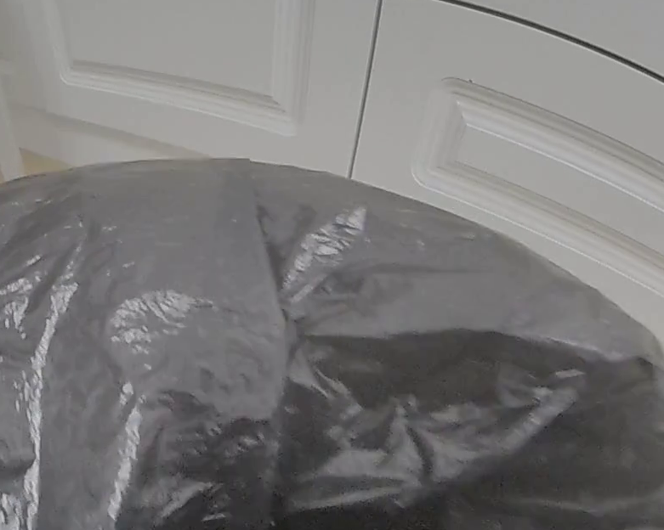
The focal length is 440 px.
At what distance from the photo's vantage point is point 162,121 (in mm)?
416

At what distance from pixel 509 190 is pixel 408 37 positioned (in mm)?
129

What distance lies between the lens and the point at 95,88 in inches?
16.63

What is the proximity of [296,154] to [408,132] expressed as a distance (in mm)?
101

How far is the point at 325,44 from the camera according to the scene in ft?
1.043

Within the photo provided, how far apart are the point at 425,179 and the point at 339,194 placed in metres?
0.261

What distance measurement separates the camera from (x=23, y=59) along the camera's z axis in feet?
1.424

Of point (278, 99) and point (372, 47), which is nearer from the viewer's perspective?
point (372, 47)

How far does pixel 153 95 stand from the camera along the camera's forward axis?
40.5 centimetres

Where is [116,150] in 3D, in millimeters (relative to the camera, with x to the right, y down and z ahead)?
(-248, -143, 478)

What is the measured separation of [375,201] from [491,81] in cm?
23.0

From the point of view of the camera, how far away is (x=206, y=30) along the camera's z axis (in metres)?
0.343

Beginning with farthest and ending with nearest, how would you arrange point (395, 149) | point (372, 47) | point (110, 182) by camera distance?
point (395, 149) > point (372, 47) > point (110, 182)

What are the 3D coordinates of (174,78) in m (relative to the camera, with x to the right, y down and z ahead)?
(-0.139, -0.179, 0.386)

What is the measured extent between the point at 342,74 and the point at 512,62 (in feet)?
0.392

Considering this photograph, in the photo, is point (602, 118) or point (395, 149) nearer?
point (602, 118)

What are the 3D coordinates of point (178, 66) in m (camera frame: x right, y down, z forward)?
(-0.131, -0.185, 0.374)

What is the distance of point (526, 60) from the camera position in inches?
10.73

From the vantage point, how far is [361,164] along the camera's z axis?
0.366 metres

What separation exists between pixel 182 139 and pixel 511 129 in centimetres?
29.7

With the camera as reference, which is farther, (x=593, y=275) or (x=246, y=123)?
(x=246, y=123)

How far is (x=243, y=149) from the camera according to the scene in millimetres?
402

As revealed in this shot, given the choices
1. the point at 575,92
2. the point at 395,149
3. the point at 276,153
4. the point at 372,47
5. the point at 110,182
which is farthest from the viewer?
the point at 276,153
